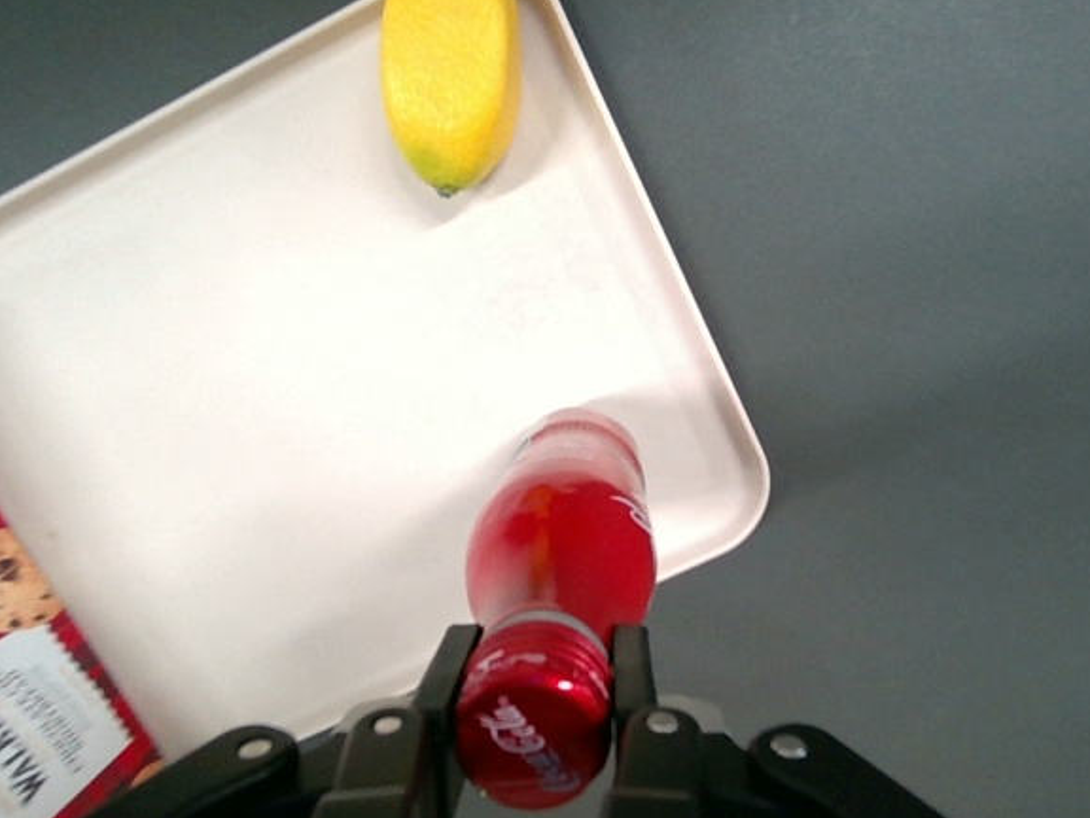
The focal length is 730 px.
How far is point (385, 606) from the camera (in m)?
0.338
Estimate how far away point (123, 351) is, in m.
0.314
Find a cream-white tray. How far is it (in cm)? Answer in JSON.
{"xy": [252, 396], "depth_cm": 31.9}
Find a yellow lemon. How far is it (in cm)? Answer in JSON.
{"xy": [451, 69], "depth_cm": 24.8}
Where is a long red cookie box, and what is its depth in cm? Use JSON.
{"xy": [35, 690], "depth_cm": 30.9}
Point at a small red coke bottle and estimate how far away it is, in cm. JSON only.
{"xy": [559, 548], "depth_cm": 17.2}
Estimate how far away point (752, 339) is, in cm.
31.6
